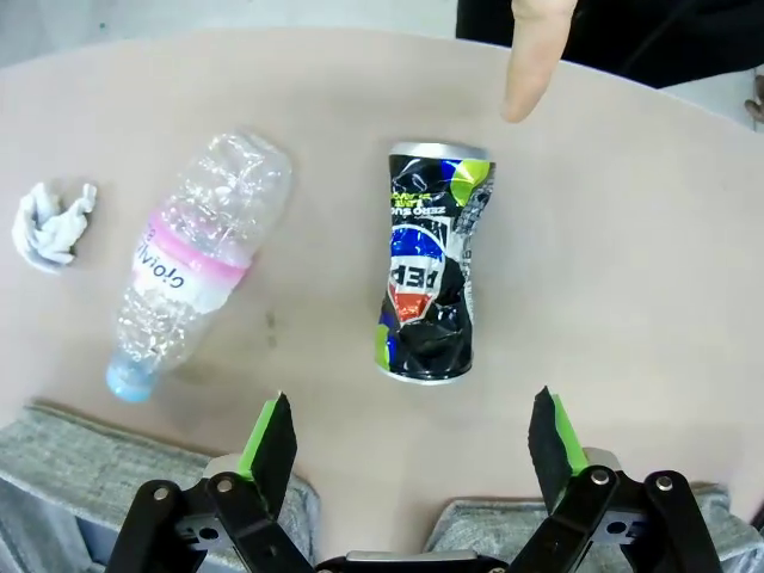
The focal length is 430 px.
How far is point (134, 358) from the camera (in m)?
0.212
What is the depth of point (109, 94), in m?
0.217
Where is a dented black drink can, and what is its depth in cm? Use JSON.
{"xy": [430, 269], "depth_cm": 19.4}
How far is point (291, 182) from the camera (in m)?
0.229
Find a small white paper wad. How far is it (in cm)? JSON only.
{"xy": [51, 222], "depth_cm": 20.9}
